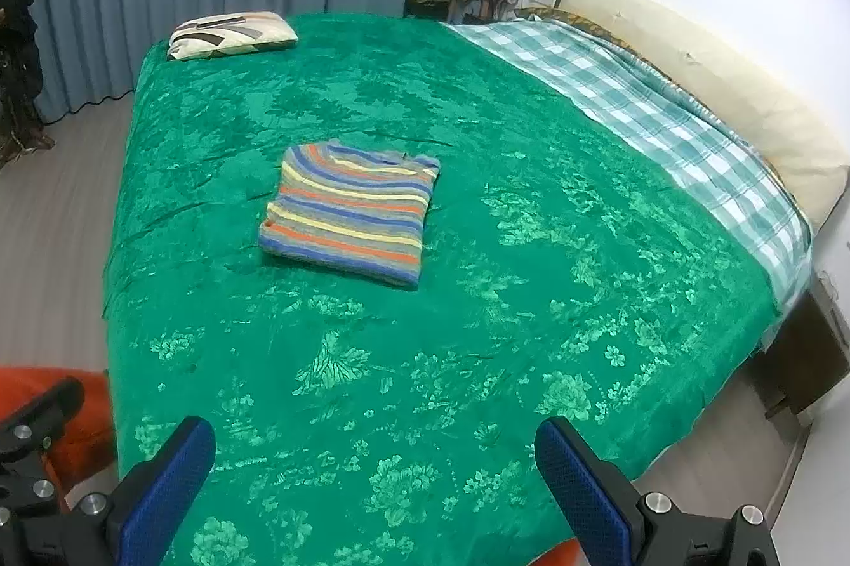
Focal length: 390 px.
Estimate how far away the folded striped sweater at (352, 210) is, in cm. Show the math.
Physical size ≈ 19.3 cm
Opposite edges: (275, 197), (424, 223)
Size in pixels = √((424 - 275)² + (223 - 197)²) = 151 px
Depth = focal length · physical size / size in pixels = 390 · 19.3 / 151 = 49.8 cm
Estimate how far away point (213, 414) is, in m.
0.322
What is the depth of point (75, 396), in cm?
12.5
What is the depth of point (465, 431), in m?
0.336
